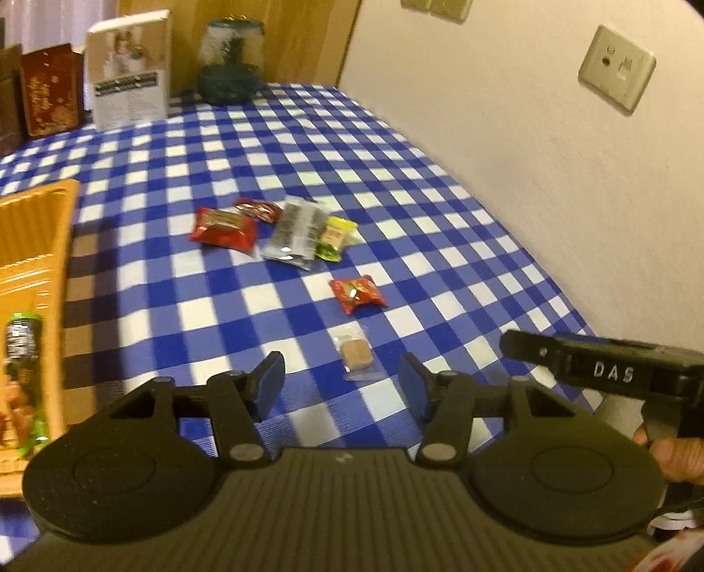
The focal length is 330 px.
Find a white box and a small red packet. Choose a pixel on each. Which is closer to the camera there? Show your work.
White box: pixel (130, 66), depth ≈ 34.4 cm
Small red packet: pixel (357, 293), depth ≈ 27.6 cm
Depths: 27.6 < 34.4
Answer: small red packet
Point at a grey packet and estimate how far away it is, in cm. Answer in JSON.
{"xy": [295, 233], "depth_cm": 29.5}
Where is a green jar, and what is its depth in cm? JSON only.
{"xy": [231, 57], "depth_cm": 44.8}
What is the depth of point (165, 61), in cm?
37.1
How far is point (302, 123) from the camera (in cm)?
51.5
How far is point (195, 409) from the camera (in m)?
0.084
